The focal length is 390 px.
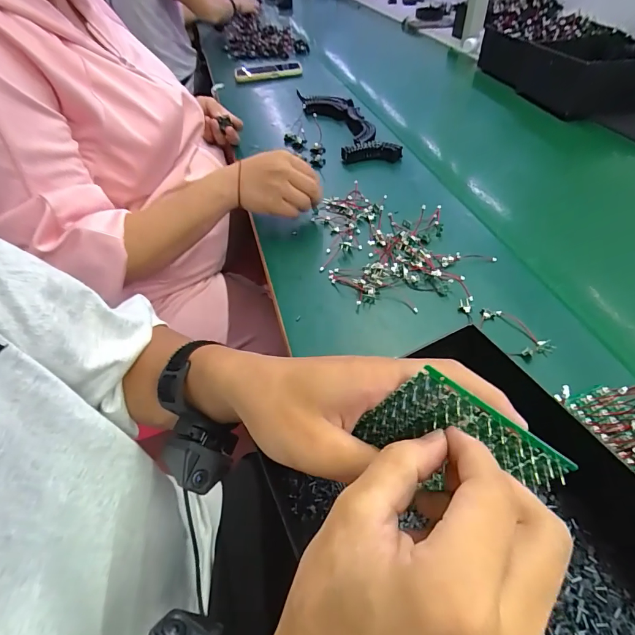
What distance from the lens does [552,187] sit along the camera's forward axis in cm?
89.8

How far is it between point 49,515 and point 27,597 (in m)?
0.04

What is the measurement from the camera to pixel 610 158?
758 millimetres

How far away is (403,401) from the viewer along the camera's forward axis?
183mm

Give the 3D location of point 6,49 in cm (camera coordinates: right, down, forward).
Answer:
(-33.7, -29.0, 42.2)

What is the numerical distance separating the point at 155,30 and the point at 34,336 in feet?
4.86

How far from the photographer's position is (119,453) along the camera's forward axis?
29.2cm

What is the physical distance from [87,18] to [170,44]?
0.94 metres

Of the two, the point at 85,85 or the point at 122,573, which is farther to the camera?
the point at 85,85

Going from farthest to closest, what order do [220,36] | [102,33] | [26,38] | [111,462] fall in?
[220,36] → [102,33] → [26,38] → [111,462]

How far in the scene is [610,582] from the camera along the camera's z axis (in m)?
0.22

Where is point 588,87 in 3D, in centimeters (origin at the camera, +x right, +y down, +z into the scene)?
(53.0, -44.8, 75.9)

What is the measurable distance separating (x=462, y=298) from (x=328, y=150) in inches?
16.57

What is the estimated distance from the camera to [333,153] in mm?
701

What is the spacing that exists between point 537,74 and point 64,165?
2.998 feet

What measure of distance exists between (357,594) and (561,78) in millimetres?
981

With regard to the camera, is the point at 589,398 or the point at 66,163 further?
the point at 66,163

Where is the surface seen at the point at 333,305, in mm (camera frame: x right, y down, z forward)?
(19, -15, 477)

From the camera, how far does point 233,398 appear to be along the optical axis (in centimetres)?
21.1

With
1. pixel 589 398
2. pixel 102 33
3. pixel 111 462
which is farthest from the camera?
pixel 102 33

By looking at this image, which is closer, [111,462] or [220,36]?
[111,462]

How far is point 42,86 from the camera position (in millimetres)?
452

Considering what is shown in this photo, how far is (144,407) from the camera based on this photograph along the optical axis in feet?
1.06
